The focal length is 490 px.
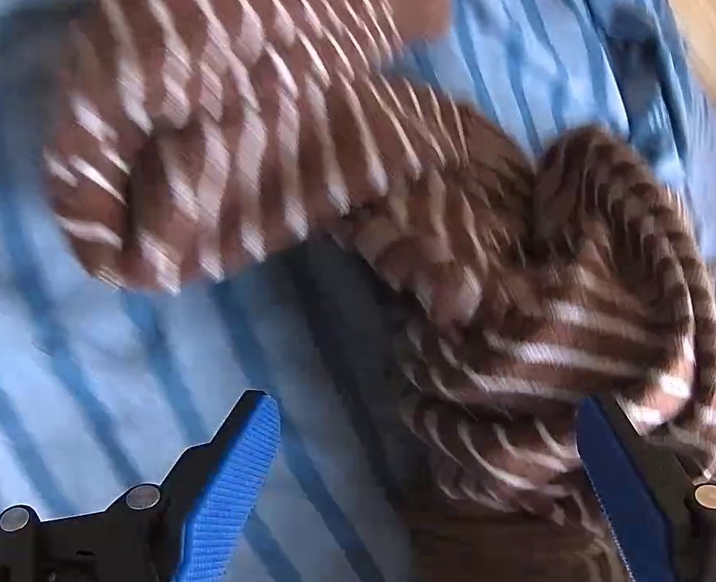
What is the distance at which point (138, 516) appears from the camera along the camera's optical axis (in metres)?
0.074

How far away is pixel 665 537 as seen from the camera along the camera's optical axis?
0.061 metres

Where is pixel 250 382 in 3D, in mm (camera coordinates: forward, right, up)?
(226, -52, -44)

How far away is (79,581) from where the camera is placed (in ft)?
0.210

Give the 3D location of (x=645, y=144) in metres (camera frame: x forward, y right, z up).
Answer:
(0.355, 0.247, 0.127)

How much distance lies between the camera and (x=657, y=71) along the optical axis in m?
0.341

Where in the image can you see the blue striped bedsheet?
[0, 321]

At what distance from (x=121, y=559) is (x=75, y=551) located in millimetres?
11

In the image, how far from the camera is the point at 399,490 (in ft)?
0.882

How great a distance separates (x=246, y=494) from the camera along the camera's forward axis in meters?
0.099

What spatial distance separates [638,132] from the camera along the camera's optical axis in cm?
35.5

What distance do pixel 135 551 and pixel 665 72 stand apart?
473mm

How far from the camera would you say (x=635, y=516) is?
0.240 ft
